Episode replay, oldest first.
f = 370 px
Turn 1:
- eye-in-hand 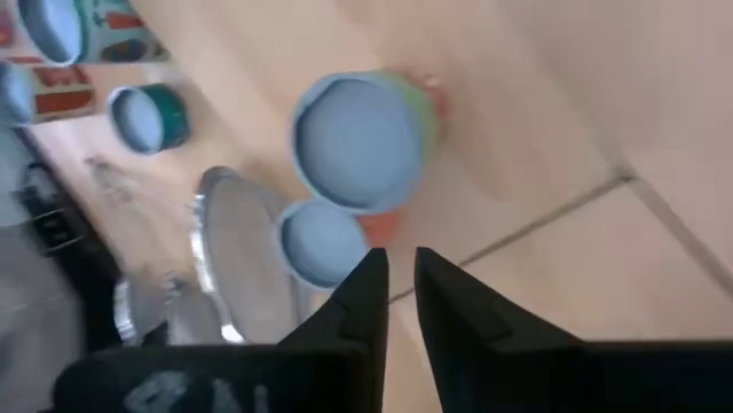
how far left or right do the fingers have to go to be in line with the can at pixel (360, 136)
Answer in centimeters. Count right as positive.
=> -1.3
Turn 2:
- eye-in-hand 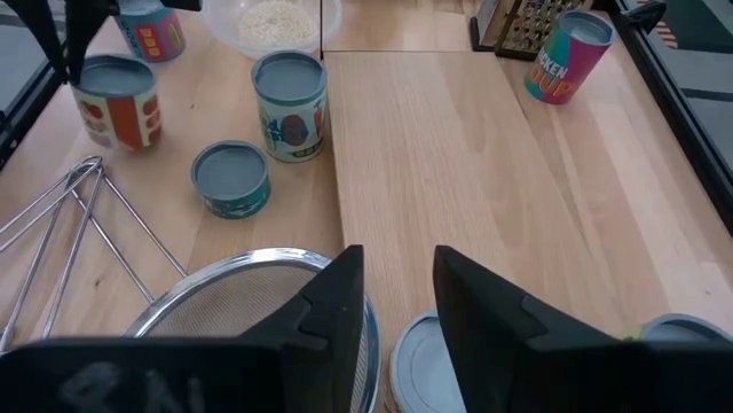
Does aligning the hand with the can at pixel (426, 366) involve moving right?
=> Yes.
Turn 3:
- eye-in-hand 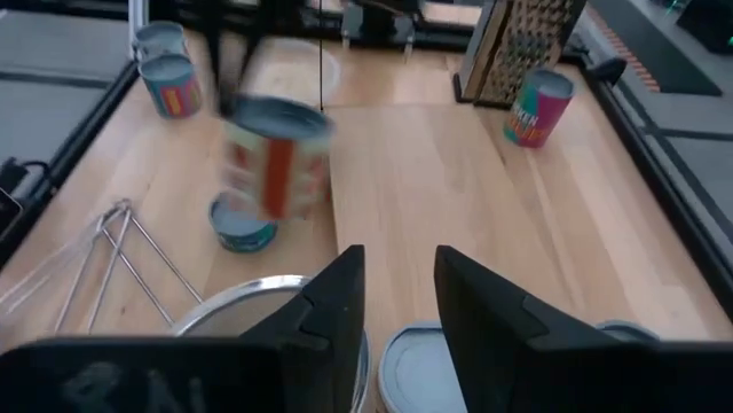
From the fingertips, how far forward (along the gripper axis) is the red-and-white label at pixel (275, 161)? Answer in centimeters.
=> 11.1
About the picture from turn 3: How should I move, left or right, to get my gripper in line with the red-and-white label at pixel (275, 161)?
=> left
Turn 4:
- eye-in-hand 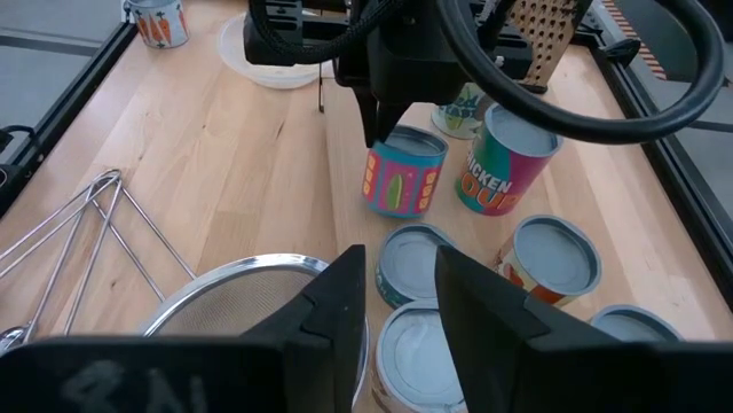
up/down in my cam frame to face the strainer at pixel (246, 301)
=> down
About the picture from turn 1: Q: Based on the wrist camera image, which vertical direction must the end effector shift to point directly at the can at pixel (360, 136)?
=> up
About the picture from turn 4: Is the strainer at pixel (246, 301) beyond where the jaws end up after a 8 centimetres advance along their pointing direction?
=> Yes.
